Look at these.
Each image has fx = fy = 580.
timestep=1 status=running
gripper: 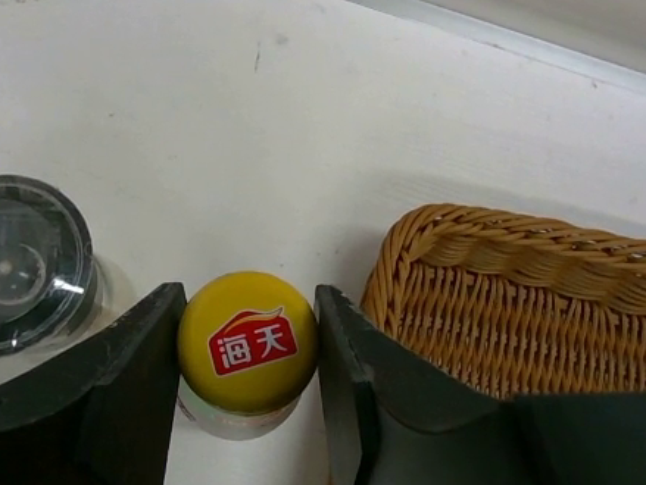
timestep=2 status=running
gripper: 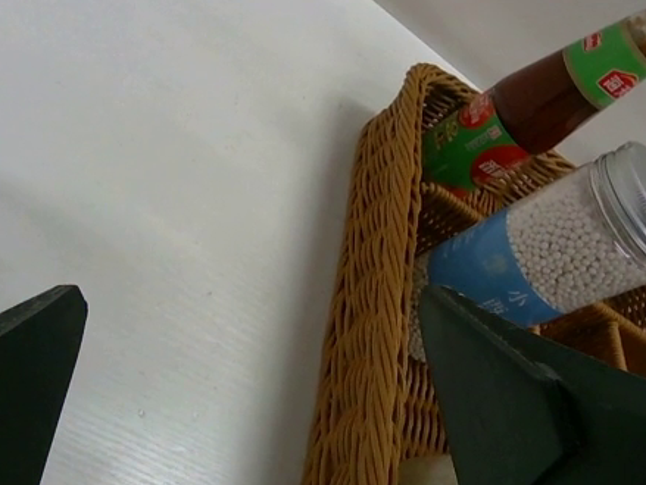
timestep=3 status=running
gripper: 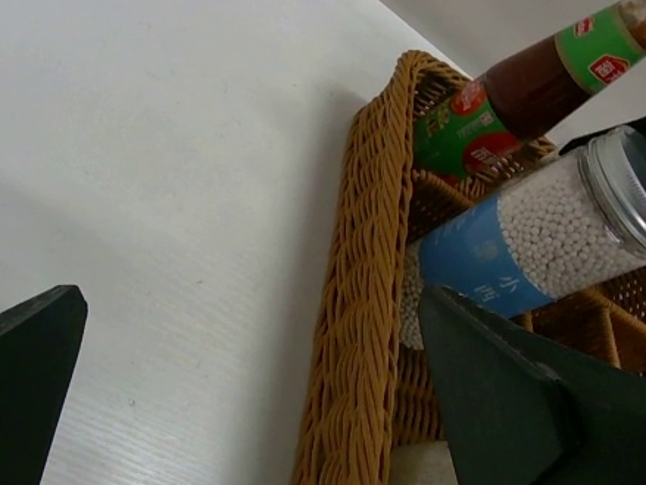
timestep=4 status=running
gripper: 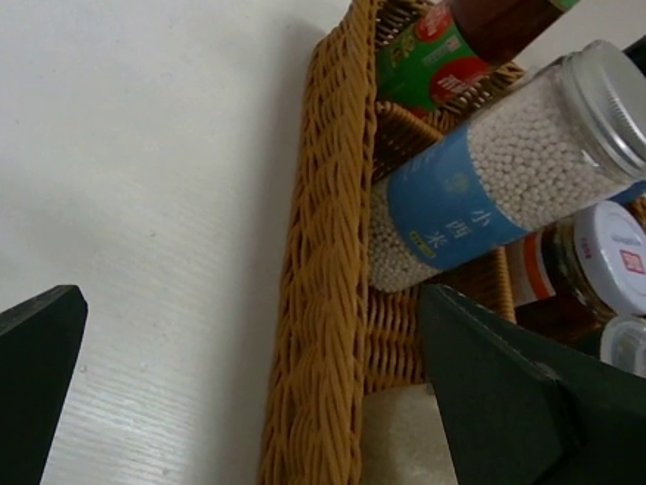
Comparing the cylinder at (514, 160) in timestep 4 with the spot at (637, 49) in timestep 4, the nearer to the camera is the cylinder at (514, 160) in timestep 4.
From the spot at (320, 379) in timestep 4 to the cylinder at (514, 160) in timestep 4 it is 119 mm.
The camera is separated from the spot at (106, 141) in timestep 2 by 283 mm.
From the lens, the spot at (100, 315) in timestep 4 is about 225 mm away.
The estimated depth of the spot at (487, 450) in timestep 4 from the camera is 109 mm.
